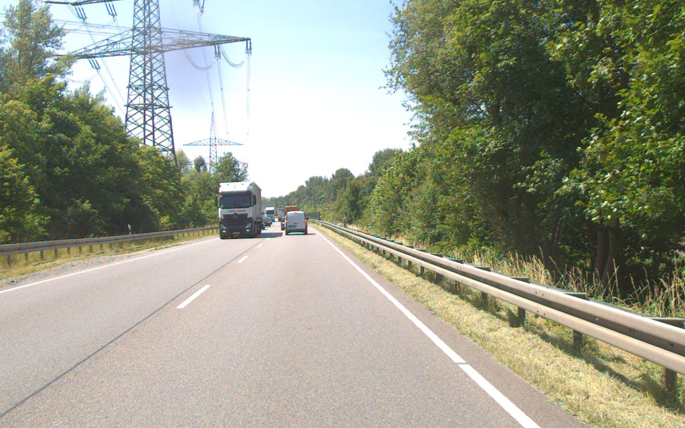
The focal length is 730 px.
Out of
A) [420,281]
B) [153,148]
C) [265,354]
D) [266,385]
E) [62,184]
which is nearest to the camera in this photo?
[266,385]

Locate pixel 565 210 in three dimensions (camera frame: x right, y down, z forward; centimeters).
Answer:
(507, -7, 1674)

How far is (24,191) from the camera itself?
117ft

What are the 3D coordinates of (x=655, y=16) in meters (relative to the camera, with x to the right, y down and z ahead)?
(4.49, -2.71, 10.62)

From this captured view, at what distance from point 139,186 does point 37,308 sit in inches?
1995

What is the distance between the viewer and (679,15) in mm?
10561

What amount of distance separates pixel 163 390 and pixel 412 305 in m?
6.92

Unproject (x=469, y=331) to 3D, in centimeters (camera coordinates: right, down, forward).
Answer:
(166, 147, 956)

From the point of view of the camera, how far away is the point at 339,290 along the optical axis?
14.9 meters

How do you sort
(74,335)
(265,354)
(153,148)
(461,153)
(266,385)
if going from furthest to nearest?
(153,148)
(461,153)
(74,335)
(265,354)
(266,385)

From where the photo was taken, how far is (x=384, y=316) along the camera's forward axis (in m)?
11.2

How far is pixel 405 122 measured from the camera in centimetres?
2617

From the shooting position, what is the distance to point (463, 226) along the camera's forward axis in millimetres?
25815

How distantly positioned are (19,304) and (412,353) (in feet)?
24.8

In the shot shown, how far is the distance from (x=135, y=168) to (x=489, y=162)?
46392mm

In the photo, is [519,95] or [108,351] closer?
[108,351]

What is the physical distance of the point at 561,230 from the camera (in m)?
25.4

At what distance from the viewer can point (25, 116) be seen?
142 ft

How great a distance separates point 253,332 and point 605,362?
14.5 feet

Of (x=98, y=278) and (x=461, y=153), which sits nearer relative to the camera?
(x=98, y=278)

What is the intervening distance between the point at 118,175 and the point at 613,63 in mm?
43582

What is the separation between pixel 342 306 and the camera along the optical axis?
40.8 feet
